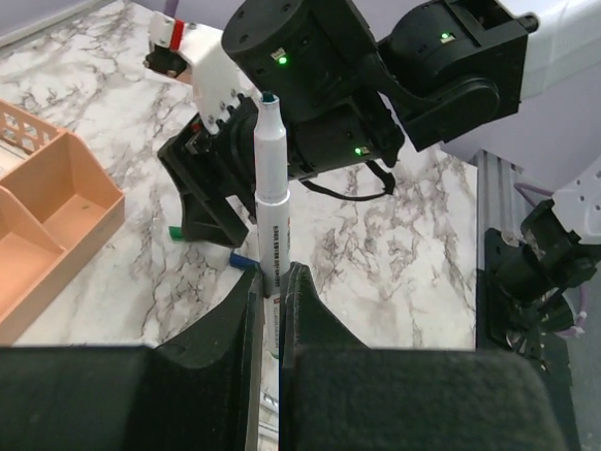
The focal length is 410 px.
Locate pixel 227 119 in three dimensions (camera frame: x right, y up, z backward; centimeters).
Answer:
(-5.5, 8.0, -30.3)

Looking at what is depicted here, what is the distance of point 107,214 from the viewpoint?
1.264ft

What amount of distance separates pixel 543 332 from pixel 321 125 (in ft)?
1.464

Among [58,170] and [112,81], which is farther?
[112,81]

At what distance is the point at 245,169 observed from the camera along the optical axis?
300 mm

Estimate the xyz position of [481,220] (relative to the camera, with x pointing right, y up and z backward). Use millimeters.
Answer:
(283, 8, -633)

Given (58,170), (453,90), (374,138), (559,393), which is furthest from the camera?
(559,393)

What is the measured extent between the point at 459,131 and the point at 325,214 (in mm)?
299

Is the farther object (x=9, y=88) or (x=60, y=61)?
(x=60, y=61)

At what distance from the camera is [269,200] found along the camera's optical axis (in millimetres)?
113

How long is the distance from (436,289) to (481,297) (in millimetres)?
67

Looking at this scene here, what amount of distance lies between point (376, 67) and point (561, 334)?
48.7 centimetres

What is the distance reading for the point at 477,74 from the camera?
0.742 feet

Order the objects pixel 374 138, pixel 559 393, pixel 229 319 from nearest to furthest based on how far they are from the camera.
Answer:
pixel 229 319 → pixel 374 138 → pixel 559 393

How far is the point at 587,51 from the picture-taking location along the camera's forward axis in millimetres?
238

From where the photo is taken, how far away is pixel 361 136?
0.255m

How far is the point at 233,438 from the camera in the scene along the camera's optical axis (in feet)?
0.207

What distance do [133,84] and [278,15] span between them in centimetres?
44.3

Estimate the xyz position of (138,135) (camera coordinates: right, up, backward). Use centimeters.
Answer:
(-20.8, 11.5, -51.5)

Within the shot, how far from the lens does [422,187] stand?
0.641 m

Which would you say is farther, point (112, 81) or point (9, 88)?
point (112, 81)

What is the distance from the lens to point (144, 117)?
54.0 cm

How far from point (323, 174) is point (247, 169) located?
0.293 metres
